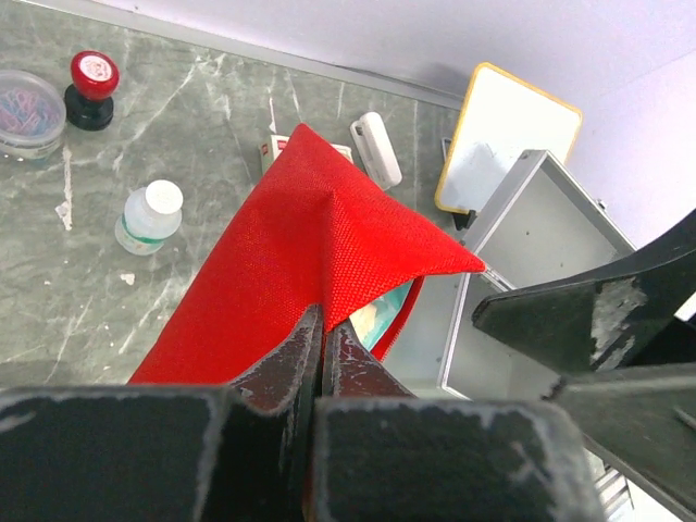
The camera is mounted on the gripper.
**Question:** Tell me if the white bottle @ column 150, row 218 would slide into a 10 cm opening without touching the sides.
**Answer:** Yep.

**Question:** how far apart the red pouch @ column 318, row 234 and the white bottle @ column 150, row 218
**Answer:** 24 cm.

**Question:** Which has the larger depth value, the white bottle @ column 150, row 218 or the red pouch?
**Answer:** The white bottle.

